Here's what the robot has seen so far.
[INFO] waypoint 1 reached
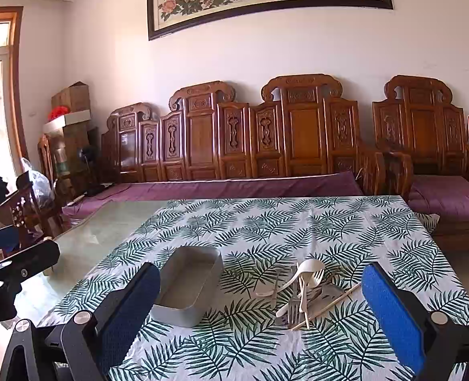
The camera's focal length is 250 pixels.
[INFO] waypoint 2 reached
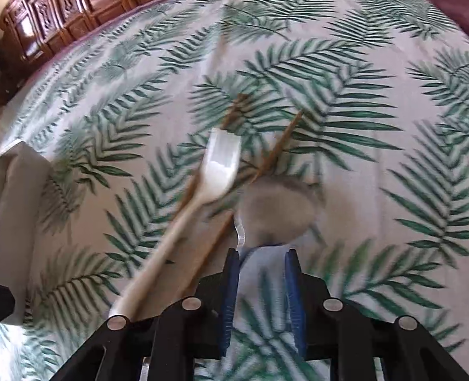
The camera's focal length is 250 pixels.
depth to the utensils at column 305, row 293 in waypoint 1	0.44 meters
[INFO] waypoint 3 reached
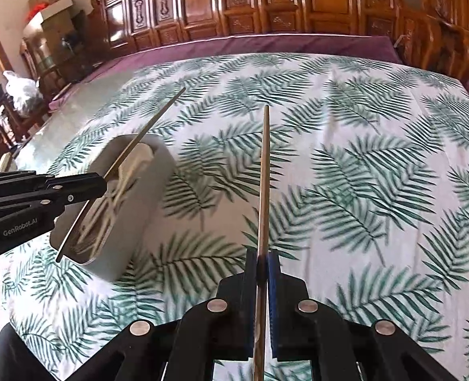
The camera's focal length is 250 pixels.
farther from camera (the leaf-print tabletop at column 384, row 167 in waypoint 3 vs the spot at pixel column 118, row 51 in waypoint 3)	the spot at pixel column 118, row 51 in waypoint 3
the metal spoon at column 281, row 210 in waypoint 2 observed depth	0.14 meters
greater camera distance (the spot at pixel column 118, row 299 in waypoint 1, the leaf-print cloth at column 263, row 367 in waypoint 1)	the leaf-print cloth at column 263, row 367 in waypoint 1
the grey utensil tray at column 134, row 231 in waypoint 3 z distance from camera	0.29 meters
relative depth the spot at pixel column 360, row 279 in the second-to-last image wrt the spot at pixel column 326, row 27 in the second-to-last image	-0.11 meters
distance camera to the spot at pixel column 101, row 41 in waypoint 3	1.46 meters
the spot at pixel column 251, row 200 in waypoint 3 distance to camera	0.30 meters
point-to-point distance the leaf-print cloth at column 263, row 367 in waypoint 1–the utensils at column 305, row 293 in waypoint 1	0.18 meters
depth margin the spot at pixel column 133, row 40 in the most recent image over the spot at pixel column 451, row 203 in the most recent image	1.16 meters
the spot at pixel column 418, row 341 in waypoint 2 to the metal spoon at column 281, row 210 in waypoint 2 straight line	0.10 meters
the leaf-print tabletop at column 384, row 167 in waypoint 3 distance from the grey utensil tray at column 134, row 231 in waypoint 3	0.33 meters
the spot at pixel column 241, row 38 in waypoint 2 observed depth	0.25 meters
